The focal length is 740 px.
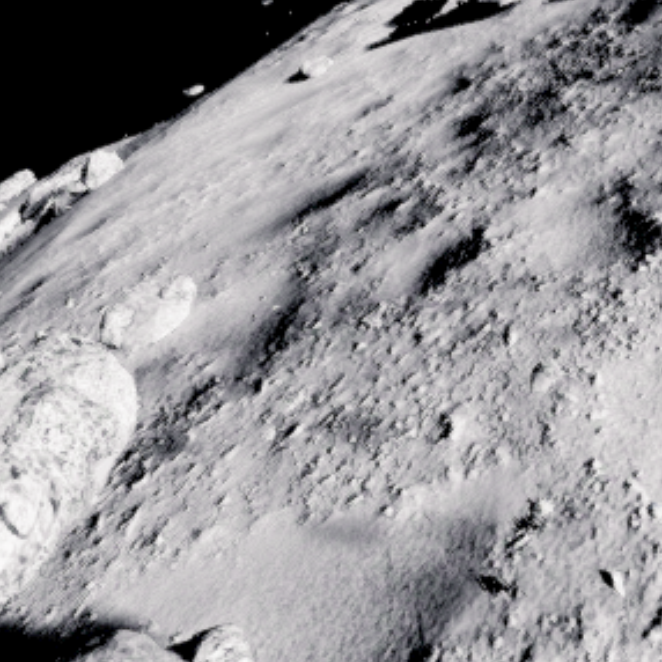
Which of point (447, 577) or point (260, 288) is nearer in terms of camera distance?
point (447, 577)

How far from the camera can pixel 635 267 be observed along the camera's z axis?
3.41 m

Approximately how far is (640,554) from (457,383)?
1224mm

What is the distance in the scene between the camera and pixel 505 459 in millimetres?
2759

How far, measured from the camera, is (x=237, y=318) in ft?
16.0

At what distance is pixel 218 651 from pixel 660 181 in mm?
3302

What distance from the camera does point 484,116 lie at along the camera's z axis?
6221 mm

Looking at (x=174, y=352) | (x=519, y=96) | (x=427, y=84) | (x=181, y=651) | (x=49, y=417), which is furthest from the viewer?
(x=427, y=84)

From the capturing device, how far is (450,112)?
6.74 meters

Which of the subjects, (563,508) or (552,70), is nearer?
(563,508)

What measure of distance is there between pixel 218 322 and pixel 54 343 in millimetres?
1442

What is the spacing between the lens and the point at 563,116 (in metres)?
5.50

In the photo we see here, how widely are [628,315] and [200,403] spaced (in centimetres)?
235

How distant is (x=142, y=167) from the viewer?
32.9 feet

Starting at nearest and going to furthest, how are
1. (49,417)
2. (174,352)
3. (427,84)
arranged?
(49,417)
(174,352)
(427,84)

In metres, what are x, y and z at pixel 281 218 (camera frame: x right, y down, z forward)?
(-0.40, -0.93, 5.96)

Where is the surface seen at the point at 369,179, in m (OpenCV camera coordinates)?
(0.32, -1.27, 6.03)

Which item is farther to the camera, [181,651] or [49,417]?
[49,417]

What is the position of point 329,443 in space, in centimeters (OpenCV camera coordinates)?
(0, 49, 336)

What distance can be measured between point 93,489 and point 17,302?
3.79 meters

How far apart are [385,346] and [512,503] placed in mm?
1409

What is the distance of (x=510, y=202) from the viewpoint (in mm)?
4598

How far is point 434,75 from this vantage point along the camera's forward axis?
8106mm
